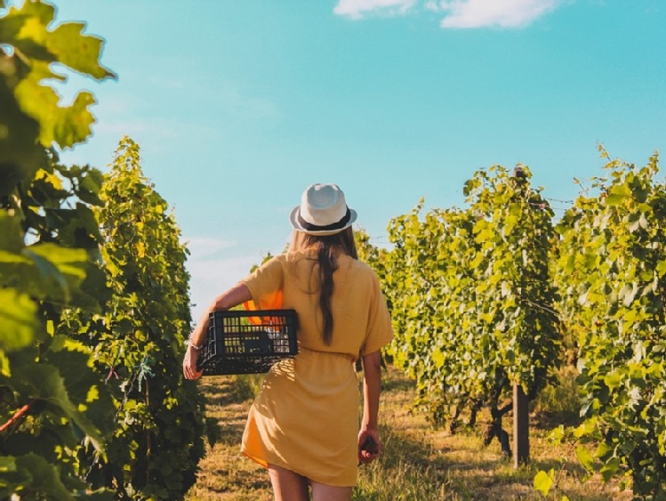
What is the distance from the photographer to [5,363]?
3.84ft

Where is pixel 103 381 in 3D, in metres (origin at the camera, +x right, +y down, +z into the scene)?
(-0.42, 0.24, 1.46)

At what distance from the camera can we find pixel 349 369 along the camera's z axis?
3.17 m

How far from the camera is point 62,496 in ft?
3.73

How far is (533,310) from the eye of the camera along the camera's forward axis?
742cm

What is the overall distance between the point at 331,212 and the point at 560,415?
7.60 metres

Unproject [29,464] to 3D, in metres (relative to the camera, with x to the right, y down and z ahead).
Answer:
(-0.43, 0.30, 1.14)

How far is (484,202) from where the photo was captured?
775cm

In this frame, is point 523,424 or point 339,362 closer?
point 339,362

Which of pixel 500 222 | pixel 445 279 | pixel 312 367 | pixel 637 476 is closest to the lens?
pixel 312 367

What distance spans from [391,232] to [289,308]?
850 cm

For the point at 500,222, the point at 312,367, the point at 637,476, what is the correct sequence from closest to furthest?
the point at 312,367
the point at 637,476
the point at 500,222

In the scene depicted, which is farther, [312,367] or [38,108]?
[312,367]

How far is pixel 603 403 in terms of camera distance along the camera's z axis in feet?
15.6

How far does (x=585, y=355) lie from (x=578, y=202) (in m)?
1.07

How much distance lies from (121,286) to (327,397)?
2313mm

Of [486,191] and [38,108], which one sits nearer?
[38,108]

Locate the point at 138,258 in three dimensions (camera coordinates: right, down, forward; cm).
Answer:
(-124, 5, 512)

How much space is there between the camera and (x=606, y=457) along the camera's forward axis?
4.70m

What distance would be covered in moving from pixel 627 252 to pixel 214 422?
3.45m

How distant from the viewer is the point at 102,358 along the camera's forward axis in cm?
492

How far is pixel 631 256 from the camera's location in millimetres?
4633

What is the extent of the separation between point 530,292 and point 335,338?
4.70 metres
